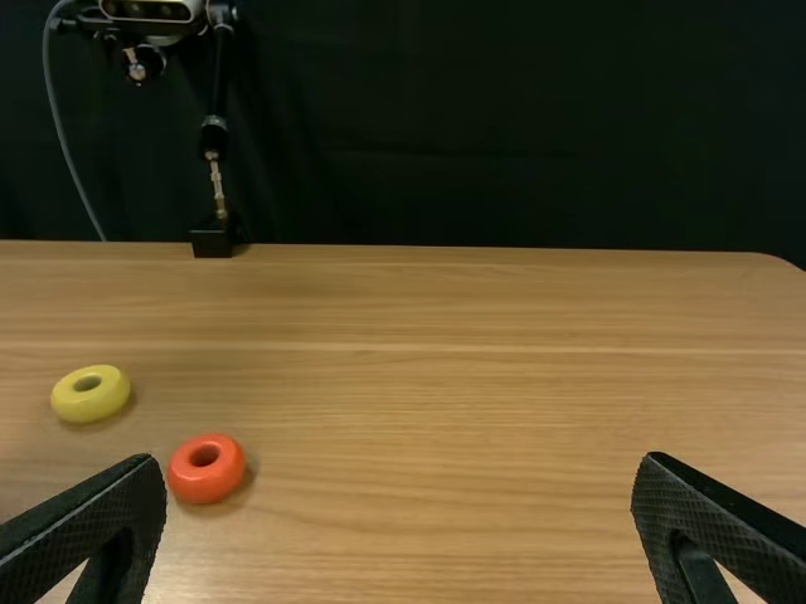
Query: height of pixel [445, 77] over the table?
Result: 7.5 inches
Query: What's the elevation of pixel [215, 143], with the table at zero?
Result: 4.9 inches
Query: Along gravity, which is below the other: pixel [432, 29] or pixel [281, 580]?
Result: pixel [281, 580]
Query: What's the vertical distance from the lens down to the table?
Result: 9.4 inches
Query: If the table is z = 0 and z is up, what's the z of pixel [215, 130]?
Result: 5.4 inches
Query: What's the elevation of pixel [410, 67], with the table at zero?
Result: 8.0 inches
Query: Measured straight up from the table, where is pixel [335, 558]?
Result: 0.0 inches
